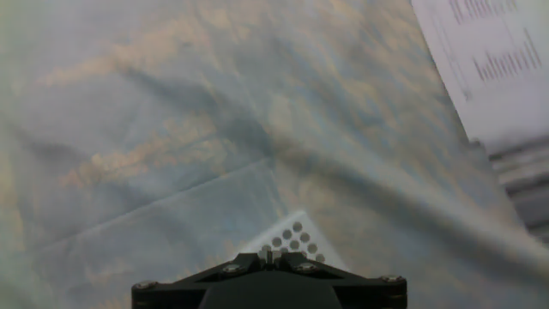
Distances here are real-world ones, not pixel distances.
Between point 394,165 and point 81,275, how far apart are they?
32.2 cm

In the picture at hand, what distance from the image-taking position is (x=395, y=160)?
0.385 m

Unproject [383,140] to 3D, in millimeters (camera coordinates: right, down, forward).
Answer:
(106, -11, 389)

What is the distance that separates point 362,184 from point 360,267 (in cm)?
7.9

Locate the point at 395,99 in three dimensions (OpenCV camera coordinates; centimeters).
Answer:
(12.1, -5.2, 39.7)

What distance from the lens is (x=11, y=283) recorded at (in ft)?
1.222

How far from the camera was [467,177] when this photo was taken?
1.251 ft

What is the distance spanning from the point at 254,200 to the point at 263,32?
179mm

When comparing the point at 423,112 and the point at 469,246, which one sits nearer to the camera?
the point at 469,246

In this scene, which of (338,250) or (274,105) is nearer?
(338,250)

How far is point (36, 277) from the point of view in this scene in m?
0.373

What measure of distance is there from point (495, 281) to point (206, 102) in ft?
1.078

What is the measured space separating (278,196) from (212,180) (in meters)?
0.068

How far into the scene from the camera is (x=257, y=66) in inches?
16.02

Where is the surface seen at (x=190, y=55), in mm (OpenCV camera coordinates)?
(-91, -101, 411)

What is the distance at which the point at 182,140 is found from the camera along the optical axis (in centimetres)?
39.4

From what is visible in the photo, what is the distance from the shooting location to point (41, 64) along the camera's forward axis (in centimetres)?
41.2

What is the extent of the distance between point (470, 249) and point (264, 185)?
0.671 ft

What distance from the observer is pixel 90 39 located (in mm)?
417

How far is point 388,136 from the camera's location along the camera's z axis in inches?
15.36

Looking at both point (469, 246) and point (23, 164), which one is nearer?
point (469, 246)
